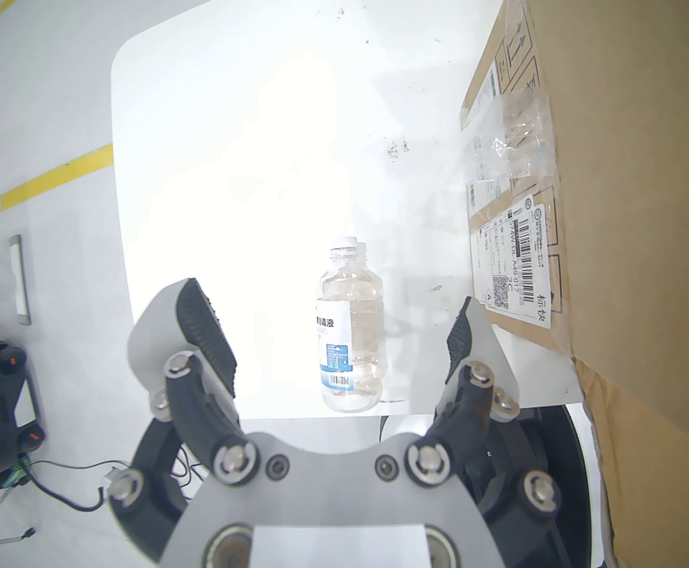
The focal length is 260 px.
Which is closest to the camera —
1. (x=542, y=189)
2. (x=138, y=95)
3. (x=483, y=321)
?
(x=483, y=321)

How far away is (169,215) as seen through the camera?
353mm

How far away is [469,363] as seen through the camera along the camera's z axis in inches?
3.63

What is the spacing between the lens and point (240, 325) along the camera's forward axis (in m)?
0.343

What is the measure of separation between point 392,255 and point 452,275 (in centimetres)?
7.1

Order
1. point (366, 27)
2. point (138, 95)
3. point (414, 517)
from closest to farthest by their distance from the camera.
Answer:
1. point (414, 517)
2. point (366, 27)
3. point (138, 95)

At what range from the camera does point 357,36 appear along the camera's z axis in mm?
294

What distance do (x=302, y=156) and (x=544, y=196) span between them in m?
0.262

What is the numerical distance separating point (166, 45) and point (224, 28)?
0.312 feet

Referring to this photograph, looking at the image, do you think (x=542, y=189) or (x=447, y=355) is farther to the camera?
(x=447, y=355)

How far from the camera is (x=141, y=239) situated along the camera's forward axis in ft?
1.192

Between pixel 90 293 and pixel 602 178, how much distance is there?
1.627 m

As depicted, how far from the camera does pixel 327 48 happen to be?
11.86 inches

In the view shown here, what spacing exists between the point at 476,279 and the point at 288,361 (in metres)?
0.243

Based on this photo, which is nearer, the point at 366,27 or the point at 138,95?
the point at 366,27

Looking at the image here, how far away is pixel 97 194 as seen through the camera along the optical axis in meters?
1.100

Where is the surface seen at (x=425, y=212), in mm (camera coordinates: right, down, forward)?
(104, -85, 293)

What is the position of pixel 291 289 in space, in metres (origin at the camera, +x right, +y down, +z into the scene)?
(-0.055, 0.005, 0.327)

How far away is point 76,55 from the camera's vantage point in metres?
1.090

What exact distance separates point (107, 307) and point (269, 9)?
52.53 inches

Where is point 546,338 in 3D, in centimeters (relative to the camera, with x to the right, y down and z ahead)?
(12.7, 3.1, 15.0)

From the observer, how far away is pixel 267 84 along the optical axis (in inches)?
12.50

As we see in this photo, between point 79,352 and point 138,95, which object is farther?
point 79,352
